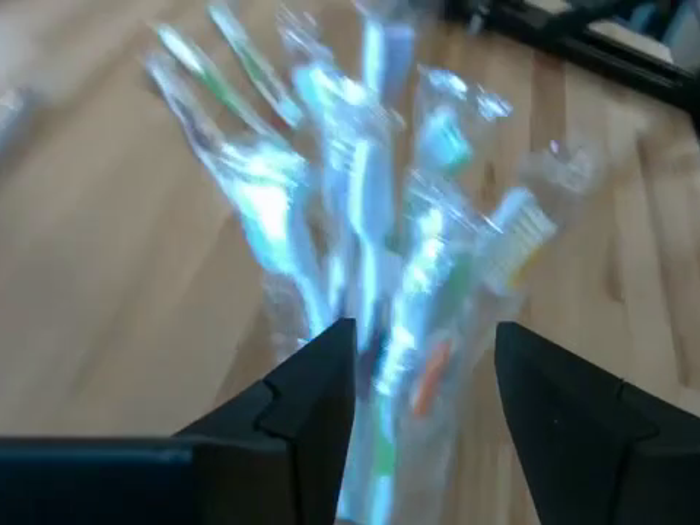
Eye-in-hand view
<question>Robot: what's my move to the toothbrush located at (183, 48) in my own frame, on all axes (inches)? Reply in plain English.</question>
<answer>From the current fingertip position, the toothbrush located at (183, 48) is reached by moving 7.5 in left, 3.8 in up and 14.3 in forward.</answer>
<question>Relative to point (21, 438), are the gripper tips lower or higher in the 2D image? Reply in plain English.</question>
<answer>In the 2D image, the gripper tips appear higher than point (21, 438).</answer>
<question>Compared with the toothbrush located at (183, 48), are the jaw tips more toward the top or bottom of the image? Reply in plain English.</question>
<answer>The jaw tips are closer to the bottom edge than the toothbrush located at (183, 48).</answer>
